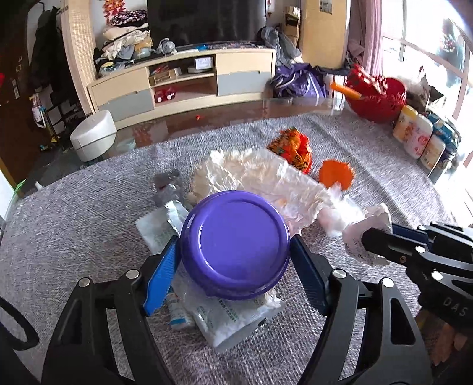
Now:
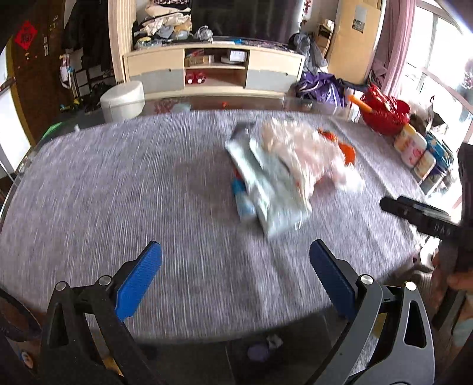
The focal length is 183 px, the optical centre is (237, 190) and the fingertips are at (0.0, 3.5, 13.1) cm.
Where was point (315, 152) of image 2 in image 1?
[283, 205]
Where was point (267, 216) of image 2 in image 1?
[207, 328]
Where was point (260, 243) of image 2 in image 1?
[207, 357]
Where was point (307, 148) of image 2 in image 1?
[270, 198]
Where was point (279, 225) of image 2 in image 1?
[231, 332]
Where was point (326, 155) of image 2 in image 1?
[302, 206]
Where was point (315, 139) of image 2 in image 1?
[281, 178]
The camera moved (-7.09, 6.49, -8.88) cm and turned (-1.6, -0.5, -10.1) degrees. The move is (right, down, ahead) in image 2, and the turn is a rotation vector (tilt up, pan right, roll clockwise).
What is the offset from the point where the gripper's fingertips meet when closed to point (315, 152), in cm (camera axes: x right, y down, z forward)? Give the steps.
In image 1: (283, 205)
Lens distortion: too large to triangulate
Depth ≈ 22.7 cm
Right of the camera ≈ 10.6 cm
Down from the camera ≈ -5.2 cm
From the fingertips = (right, down, depth) - fingertips = (10.6, -5.2, 22.7) - (0.0, 3.5, 13.1) = (10.6, -8.7, 9.6) cm
Between the fingers? no
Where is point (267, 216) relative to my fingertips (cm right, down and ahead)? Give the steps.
In image 1: (207, 328)
Lens distortion: too large to triangulate
Depth ≈ 19.8 cm
Right of the camera = (x - centre x) * depth / focal length = (267 - 237) * 19.8 / 183 = 3.2 cm
Down from the camera = (y - centre y) * depth / focal length = (216 - 190) * 19.8 / 183 = 2.8 cm
From the fingertips = (right, down, depth) - fingertips = (3.2, 2.8, 19.8) - (0.0, 3.5, 13.1) = (3.2, -0.7, 6.7) cm
Between the fingers? no
